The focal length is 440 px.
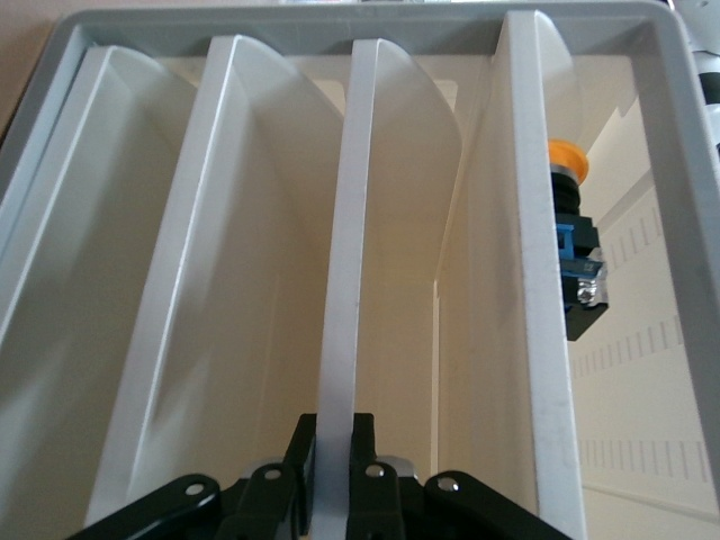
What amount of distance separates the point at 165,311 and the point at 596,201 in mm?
220

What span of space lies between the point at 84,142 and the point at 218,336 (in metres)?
0.110

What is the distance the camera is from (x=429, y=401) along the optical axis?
1.345 feet

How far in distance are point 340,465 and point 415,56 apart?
0.185 m

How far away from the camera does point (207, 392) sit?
18.2 centimetres

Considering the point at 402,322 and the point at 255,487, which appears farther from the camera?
the point at 402,322

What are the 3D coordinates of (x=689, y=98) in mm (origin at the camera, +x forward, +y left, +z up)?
(174, -131, 71)

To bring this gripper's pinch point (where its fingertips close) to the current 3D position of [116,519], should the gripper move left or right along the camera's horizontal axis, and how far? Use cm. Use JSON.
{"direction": "left", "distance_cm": 4.6}

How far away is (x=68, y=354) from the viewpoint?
0.193m

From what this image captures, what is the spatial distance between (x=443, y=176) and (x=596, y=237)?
0.138m

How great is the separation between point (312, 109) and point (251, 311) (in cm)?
11.3

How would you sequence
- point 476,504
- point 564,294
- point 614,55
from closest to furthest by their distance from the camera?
point 476,504, point 564,294, point 614,55

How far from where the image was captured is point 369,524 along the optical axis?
0.291ft

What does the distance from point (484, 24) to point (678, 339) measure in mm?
159

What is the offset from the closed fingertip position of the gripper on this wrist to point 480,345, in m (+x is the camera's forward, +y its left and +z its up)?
(0.029, -0.062, 0.031)

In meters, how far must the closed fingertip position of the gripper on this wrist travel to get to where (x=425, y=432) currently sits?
0.257

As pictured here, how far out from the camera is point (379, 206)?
0.321 meters

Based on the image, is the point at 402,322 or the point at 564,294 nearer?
the point at 564,294

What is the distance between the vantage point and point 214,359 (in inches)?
7.39

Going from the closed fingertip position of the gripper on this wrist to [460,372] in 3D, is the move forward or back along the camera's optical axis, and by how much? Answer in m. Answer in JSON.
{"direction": "forward", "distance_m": 0.088}

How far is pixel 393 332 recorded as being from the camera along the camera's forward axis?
0.432 m

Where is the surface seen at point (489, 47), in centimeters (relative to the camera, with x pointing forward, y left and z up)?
(20.3, -5.9, 10.6)

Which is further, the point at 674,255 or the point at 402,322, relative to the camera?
the point at 402,322

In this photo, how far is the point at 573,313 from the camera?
153 millimetres

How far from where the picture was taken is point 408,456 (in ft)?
1.292

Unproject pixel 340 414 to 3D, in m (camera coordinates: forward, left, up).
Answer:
(0.140, 0.007, -0.045)

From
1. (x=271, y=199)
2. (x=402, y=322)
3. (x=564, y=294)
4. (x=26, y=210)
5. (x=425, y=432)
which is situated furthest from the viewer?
(x=402, y=322)
